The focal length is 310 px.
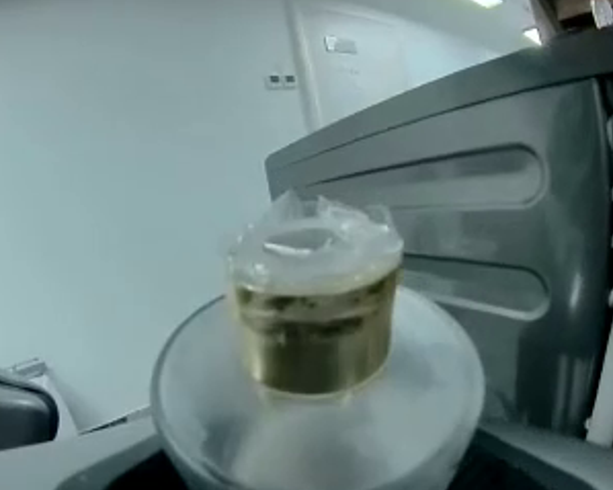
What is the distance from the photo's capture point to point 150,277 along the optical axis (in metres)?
1.61

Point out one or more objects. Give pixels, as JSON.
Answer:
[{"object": "clear glass bottle", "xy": [318, 441]}, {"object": "gold cap", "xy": [314, 314]}]

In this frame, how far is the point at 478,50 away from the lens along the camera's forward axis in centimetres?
311.9

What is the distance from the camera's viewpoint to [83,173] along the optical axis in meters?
1.40

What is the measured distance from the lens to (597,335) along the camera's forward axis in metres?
0.17

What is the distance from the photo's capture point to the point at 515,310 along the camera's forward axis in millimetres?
222

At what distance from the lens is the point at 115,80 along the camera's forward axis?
1442mm

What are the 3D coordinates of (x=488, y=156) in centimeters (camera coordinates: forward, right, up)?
(21.3, 14.0, 7.0)

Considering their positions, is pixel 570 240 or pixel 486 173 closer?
pixel 570 240

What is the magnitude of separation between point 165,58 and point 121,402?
198.7 cm

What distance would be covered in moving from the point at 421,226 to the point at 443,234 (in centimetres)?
2.6

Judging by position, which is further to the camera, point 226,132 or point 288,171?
point 226,132

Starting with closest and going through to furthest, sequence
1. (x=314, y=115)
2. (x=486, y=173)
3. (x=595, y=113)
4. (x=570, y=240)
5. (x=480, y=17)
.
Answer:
(x=595, y=113)
(x=570, y=240)
(x=486, y=173)
(x=314, y=115)
(x=480, y=17)

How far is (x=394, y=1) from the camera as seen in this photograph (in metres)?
2.41

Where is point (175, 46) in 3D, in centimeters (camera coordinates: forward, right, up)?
(157.9, -77.3, 116.3)

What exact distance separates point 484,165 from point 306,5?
245.7 centimetres

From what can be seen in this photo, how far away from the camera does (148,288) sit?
63.29 inches

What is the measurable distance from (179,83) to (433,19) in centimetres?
271.7
